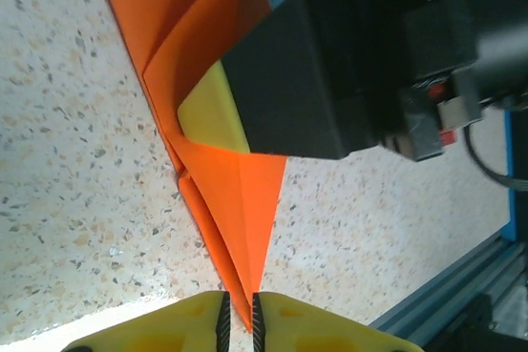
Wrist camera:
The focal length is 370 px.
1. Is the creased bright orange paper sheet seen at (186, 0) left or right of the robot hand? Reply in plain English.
To center on the creased bright orange paper sheet seen at (186, 0), the arm must translate left.
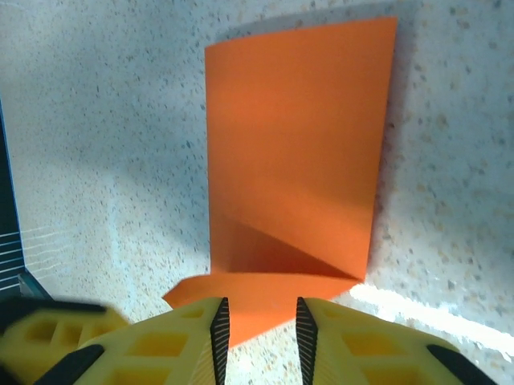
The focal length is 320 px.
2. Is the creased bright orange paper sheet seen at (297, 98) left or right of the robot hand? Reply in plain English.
To center on the creased bright orange paper sheet seen at (297, 98), the arm must translate right.
